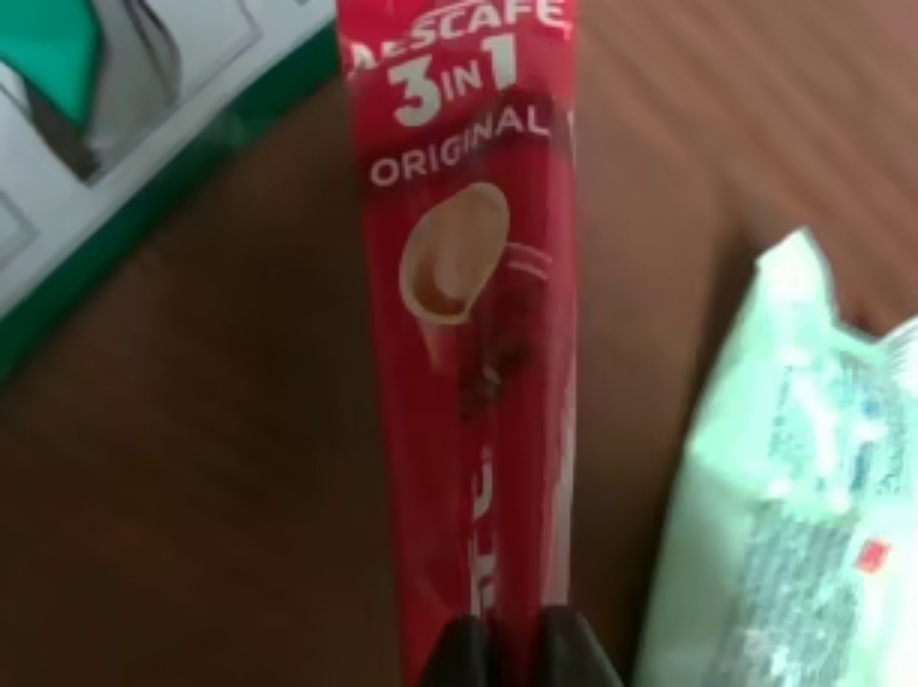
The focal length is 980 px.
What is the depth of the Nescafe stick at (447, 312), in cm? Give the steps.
Actual span ~ 2.2 cm
Edge pixels: (373, 312), (574, 312)
Apparent span = 574 - 373 = 201 px
Depth = focal length * actual span / apparent span = 980 * 2.2 / 201 = 10.7 cm
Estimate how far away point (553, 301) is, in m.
0.102
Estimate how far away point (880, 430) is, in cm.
16.4
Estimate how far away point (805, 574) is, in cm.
15.4
